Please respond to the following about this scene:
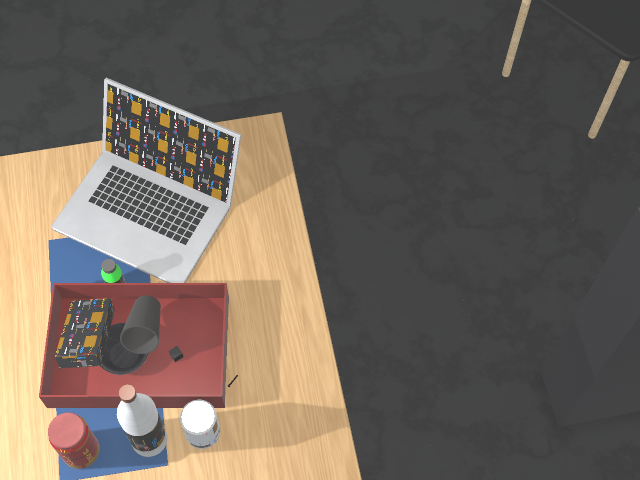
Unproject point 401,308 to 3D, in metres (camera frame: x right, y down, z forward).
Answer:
(0.258, 0.216, 3.206)

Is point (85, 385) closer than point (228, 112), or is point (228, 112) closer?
point (85, 385)

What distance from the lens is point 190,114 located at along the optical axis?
227.2 centimetres

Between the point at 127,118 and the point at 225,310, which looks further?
the point at 127,118

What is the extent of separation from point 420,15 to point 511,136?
1.984 feet

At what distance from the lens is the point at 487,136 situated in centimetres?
350.9

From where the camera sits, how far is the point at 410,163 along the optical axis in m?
3.46

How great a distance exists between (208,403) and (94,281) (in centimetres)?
44.4

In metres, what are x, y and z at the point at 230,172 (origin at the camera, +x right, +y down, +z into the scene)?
(-0.205, -0.155, 2.323)

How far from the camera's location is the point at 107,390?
86.16 inches

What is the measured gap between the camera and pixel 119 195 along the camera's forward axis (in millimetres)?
2402

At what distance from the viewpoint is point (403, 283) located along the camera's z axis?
3247mm

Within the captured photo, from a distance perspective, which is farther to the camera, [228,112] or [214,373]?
[228,112]

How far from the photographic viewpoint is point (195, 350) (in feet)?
7.33

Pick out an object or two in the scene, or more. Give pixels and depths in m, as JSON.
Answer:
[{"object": "jar", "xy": [73, 440], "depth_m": 1.987}, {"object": "cup", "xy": [142, 326], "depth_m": 2.113}]

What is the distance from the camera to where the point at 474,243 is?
130.56 inches

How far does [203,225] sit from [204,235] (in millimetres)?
27

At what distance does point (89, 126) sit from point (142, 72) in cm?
28.4
